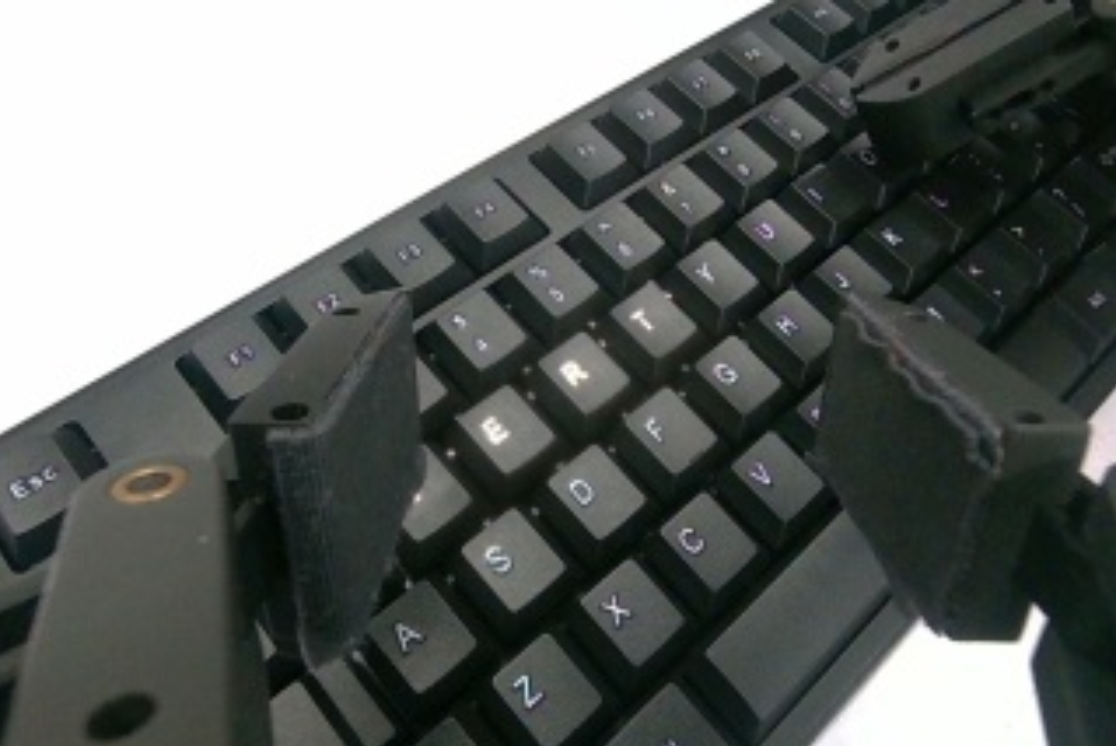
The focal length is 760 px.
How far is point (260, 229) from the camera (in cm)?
17.4
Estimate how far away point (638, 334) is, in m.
0.15
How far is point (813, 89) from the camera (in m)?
0.19
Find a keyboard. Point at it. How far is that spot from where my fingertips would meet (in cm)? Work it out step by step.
Where the fingertips would meet: at (604, 387), depth ≈ 10.8 cm
Keyboard: at (638, 621), depth ≈ 12.5 cm
Ahead = object depth − fingertip depth = 12.5 − 10.8 = 1.7 cm
Right of the fingertips ≈ 0.6 cm
Down from the fingertips ≈ 3.8 cm
Distance = √(ahead² + right² + down²) = √(1.7² + 0.6² + 3.8²) = 4.2 cm
